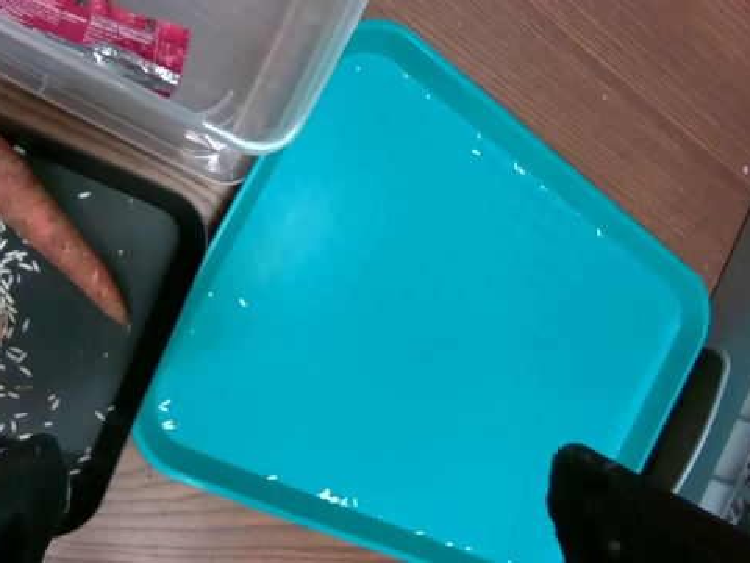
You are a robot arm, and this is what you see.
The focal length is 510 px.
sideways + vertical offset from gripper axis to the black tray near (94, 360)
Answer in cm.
left 12.1 / down 9.1
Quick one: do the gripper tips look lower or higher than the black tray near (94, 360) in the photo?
lower
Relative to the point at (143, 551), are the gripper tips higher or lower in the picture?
higher
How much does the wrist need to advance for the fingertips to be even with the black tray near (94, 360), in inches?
6.5
